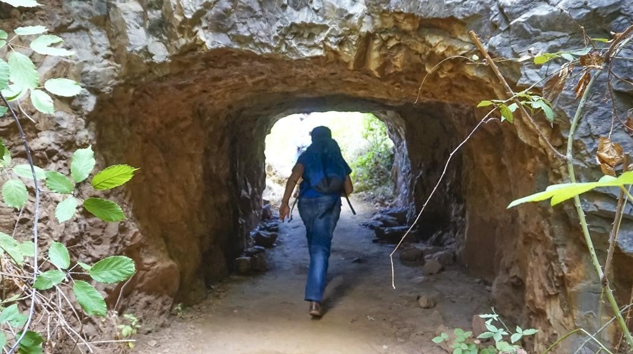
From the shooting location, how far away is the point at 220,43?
2.57m

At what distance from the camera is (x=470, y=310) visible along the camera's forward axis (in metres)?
3.45

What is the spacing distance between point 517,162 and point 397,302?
1654 millimetres

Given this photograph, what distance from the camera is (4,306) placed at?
1.76 meters

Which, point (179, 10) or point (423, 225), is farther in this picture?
point (423, 225)

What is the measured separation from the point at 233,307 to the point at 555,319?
98.1 inches

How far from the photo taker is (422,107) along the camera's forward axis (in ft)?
16.2

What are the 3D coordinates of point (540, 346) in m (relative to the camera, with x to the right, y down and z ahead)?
(1.27, 0.96, 2.40)

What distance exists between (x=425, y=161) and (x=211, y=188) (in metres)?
2.91

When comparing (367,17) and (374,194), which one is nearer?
(367,17)

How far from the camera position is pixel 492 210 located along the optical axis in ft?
12.2

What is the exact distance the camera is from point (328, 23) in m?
2.46

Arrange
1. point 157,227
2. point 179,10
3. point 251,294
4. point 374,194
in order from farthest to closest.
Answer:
point 374,194
point 251,294
point 157,227
point 179,10

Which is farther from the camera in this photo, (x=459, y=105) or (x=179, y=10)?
(x=459, y=105)

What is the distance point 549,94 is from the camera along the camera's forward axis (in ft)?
4.82

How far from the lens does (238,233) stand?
16.6 feet

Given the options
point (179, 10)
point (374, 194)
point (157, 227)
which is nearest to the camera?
point (179, 10)

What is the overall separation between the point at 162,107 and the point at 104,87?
53cm

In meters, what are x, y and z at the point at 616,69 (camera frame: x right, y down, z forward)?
(1.28, -0.46, 1.80)

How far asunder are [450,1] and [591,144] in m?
0.98

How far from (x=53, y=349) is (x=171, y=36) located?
176cm

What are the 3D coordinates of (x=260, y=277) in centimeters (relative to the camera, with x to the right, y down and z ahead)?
(-57, 104, 454)

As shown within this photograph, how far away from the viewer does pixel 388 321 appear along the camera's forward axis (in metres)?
3.41
